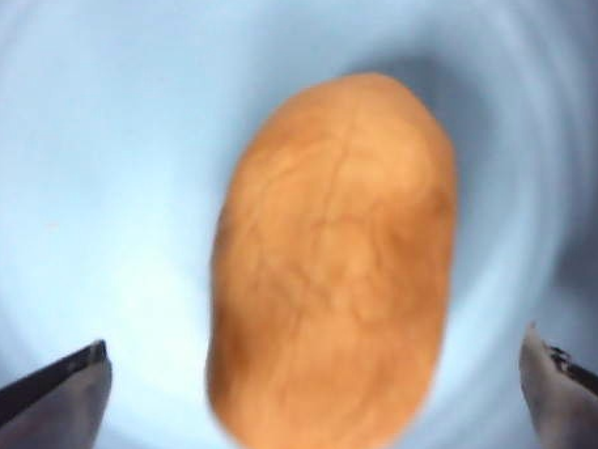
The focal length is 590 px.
Distance of the potato at 336,271 from the lens, in inches? Just the number.
Answer: 4.3
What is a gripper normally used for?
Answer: It is used for grasping and holding things.
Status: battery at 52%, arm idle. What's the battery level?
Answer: The battery is at 52%.
closer to camera: the pale blue plate at 49,127 or the surface at 258,401?
Answer: surface at 258,401
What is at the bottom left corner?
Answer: A gripper fingertip.
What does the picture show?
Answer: A blurry close-up shows an oblong, orange-brown object like a potato on a smooth, pale blue surface, with gripper tips at the lower edges.
Which of the surface at 22,37 and the surface at 410,135 is the camera farther from?
Answer: surface at 22,37
